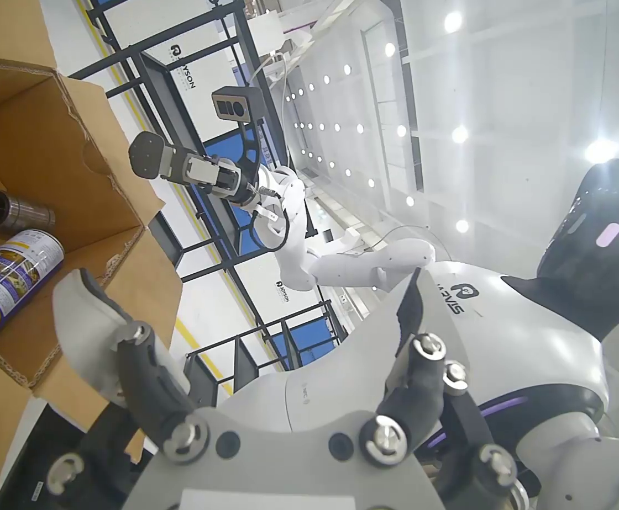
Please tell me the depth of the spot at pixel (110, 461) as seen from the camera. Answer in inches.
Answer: about 2.5 in
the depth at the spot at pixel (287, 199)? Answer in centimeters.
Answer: about 45.9 cm
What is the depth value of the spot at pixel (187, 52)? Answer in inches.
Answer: about 92.8 in
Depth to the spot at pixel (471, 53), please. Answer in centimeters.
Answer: about 431.2 cm
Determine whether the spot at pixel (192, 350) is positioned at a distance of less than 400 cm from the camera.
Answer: yes
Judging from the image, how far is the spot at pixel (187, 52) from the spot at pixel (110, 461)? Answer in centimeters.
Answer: about 323.1 cm
